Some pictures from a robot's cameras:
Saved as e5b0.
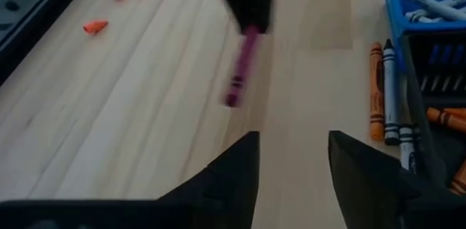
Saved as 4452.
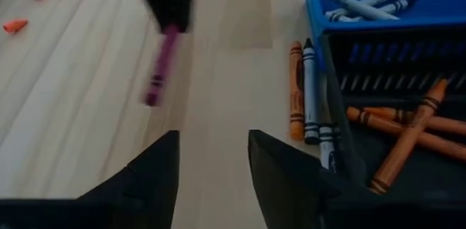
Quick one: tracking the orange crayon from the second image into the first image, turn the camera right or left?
right
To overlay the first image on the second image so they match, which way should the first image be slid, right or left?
left
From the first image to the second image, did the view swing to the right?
yes
